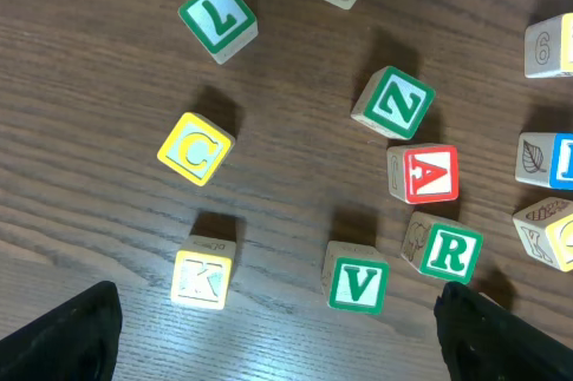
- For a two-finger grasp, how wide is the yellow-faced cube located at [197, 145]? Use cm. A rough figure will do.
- 3 centimetres
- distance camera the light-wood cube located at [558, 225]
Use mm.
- 210 millimetres
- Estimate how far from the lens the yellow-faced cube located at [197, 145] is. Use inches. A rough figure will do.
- 8 inches
